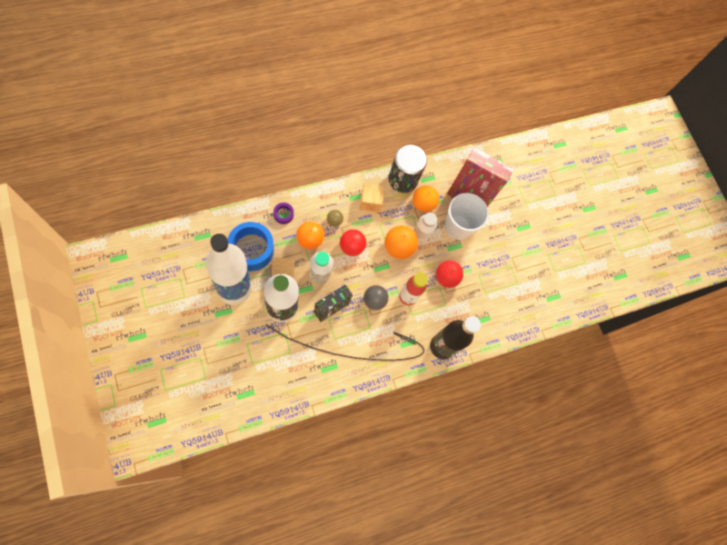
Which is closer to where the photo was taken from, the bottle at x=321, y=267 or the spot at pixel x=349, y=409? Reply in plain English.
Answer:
The bottle at x=321, y=267 is nearer the lens.
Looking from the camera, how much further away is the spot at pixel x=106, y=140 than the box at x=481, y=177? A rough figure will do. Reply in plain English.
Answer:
About 0.9 m.
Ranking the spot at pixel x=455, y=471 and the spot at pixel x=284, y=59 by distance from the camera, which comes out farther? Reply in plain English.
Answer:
The spot at pixel x=284, y=59 sits farther back.
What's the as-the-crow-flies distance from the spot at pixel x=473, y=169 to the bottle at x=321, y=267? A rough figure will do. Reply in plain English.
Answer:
Somewhere around 0.4 m.
